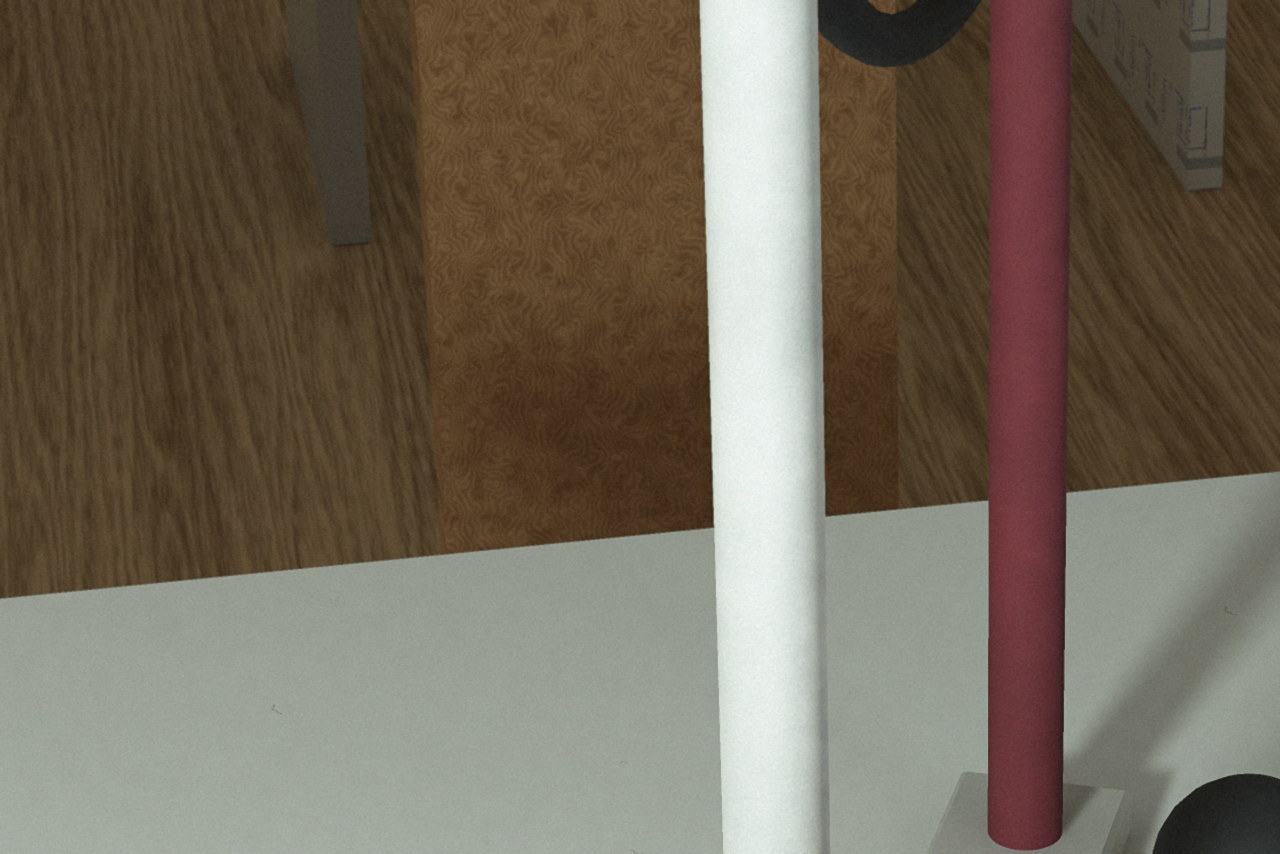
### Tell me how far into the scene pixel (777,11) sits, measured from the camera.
0.91 m

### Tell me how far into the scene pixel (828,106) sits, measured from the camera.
2.55 m

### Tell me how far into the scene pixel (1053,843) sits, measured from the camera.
1.31 m

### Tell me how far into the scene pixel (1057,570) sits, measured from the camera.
1.27 m

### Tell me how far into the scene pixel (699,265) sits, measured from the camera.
2.58 m

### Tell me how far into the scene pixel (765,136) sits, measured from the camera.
0.92 m

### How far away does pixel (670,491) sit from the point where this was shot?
2.64 m

